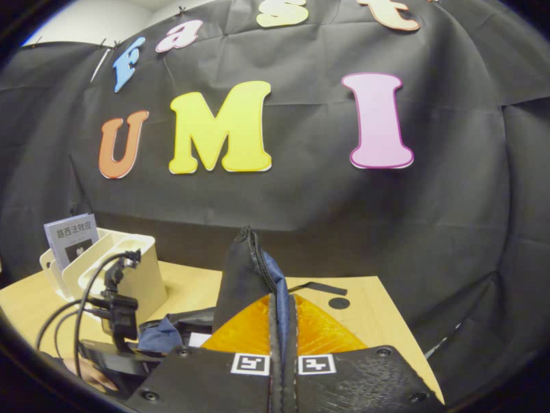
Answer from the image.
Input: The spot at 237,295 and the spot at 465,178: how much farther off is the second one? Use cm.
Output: 27.4
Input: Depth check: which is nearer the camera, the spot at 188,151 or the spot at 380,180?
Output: spot at 380,180
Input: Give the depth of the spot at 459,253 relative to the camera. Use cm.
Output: 47.6
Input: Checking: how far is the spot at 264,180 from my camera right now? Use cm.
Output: 60.3
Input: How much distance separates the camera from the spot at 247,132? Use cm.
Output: 59.9
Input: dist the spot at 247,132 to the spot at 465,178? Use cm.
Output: 62.6
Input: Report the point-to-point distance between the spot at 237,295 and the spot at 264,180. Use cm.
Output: 47.0
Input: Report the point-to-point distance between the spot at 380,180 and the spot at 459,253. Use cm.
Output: 35.7
